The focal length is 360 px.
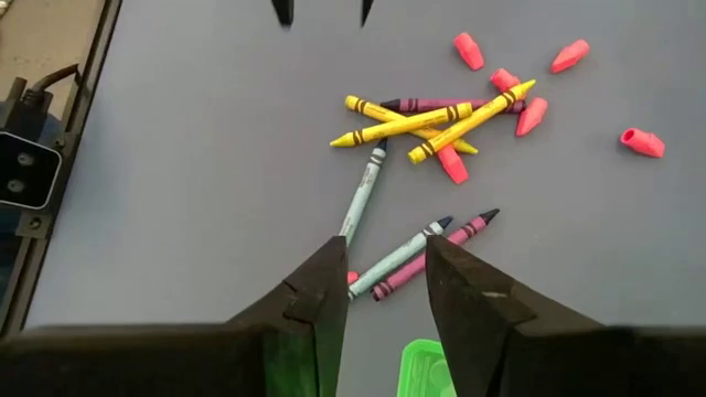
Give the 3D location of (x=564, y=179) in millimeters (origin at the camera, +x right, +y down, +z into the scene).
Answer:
(131, -12, 220)

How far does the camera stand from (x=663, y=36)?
0.233m

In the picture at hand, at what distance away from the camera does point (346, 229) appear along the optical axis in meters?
0.223

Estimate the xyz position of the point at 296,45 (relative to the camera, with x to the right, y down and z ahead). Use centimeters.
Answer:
(-4.1, -11.3, 26.5)

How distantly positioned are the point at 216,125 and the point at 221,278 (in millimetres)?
109

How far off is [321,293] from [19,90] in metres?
0.288

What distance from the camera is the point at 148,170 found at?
0.841 ft

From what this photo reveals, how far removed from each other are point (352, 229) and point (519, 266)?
10.1cm

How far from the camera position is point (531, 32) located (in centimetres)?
24.5

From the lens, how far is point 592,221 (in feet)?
0.696

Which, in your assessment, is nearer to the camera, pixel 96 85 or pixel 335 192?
pixel 335 192

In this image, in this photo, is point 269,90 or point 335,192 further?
point 269,90

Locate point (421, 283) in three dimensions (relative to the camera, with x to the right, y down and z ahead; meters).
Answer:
(0.042, 0.051, 0.215)

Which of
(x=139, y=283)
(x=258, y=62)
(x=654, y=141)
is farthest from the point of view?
(x=258, y=62)

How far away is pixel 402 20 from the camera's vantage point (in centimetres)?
26.0

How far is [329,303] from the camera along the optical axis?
7.1 cm

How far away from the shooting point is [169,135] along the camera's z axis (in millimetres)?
261

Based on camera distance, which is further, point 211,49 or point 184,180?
point 211,49

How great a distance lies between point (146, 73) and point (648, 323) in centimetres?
37.3

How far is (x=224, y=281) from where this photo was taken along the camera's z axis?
9.07 inches

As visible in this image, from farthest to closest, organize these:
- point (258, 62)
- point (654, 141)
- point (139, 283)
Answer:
point (258, 62), point (139, 283), point (654, 141)

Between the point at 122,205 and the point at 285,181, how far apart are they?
11.9 centimetres

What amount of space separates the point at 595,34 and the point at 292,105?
0.693 feet
